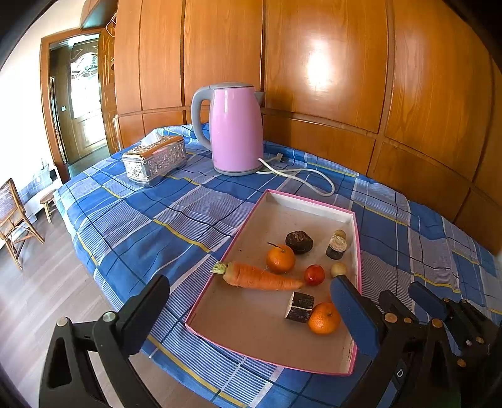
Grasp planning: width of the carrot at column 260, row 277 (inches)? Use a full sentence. The width across the carrot at column 260, row 277 works out to 1.0 inches.
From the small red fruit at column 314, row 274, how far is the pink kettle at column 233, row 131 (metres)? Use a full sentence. The small red fruit at column 314, row 274 and the pink kettle at column 233, row 131 sit about 0.372 metres from each other.
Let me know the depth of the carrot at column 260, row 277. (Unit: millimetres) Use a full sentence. Seen from the camera, the carrot at column 260, row 277 lies at a depth of 226 millimetres.
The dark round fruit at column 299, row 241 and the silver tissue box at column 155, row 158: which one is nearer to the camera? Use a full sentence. Between the dark round fruit at column 299, row 241 and the silver tissue box at column 155, row 158, the one that comes first in depth is the dark round fruit.
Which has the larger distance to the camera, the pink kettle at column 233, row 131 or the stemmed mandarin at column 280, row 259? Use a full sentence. Depth comparison of the pink kettle at column 233, row 131 and the stemmed mandarin at column 280, row 259: the farther is the pink kettle.
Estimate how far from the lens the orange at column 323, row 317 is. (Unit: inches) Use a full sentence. The camera sees the orange at column 323, row 317 at a depth of 7.1 inches.
